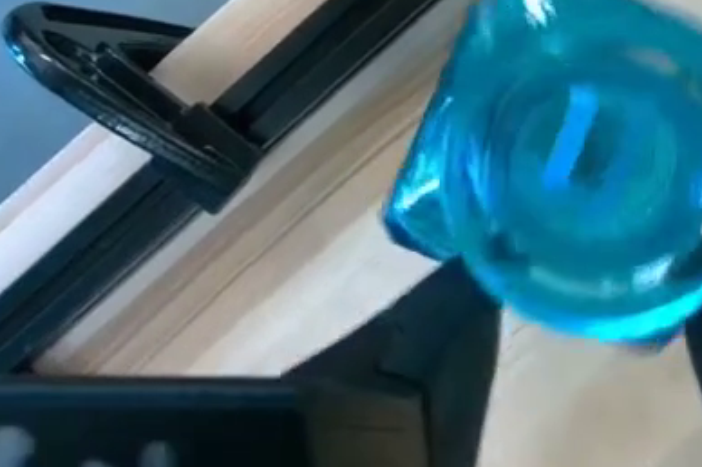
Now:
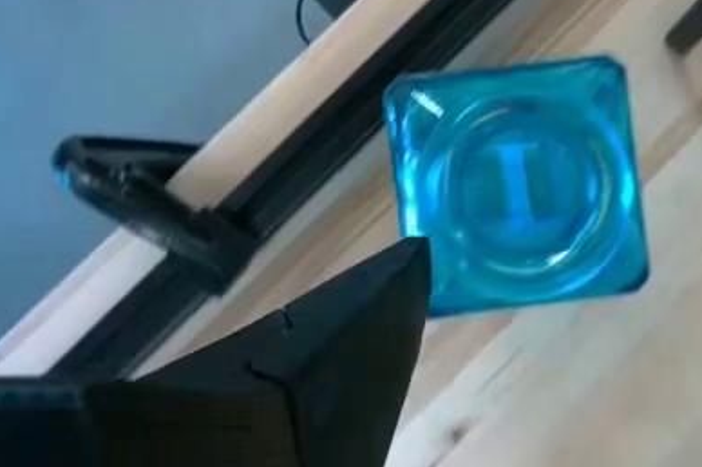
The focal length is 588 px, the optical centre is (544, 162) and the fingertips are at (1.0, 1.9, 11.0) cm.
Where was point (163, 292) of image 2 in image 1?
[147, 202]
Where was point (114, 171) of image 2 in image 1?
[84, 51]
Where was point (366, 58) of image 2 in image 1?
out of view
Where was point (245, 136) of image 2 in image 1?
[245, 22]
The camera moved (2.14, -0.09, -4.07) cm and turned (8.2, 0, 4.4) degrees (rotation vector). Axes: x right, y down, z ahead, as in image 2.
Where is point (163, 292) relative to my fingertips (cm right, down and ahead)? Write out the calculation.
Same point in image 1: (147, 202)
Lens distortion: small
With the camera's turn undone = (147, 202) rotated by (-8.2, 0, -4.4) degrees = (145, 319)
Disparity in y = 319 - 292 = 27 px
Pixels from centre = 319 - 162 = 157 px
Depth = (focal length × move down - pixels from centre × move ahead) / disparity = (588 × (-0.09) - 157 × (-4.07)) / 27 = (-52.92 - (-638.99)) / 27 = 586.07 / 27 = 21.7 cm
Right of the camera ≈ -14.2 cm
Down from the camera ≈ 4.9 cm
From the fingertips = (right, down, depth) - fingertips = (-14.2, 4.9, 21.7) - (1.0, 1.9, 11.0) = (-15.2, 3.0, 10.7) cm
Would the fingertips close on that exact spot? no
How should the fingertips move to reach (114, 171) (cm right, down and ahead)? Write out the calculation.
Same point in image 1: (84, 51)
Lens distortion: small
With the camera's turn undone = (84, 51) rotated by (-8.2, 0, -4.4) degrees = (86, 171)
Disparity in x = 86 - 114 = -28 px
Pixels from centre = 86 - 544 = -458 px
Depth = (focal length × move right - pixels from centre × move ahead) / disparity = (588 × 2.14 - (-458) × (-4.07)) / (-28) = (1258.32 - 1864.06) / (-28) = -605.74 / (-28) = 21.6 cm
Right of the camera ≈ -16.0 cm
Down from the camera ≈ 0.3 cm
From the fingertips = (right, down, depth) - fingertips = (-16.0, 0.3, 21.6) - (1.0, 1.9, 11.0) = (-17.0, -1.6, 10.6) cm
Would the fingertips close on that exact spot? no
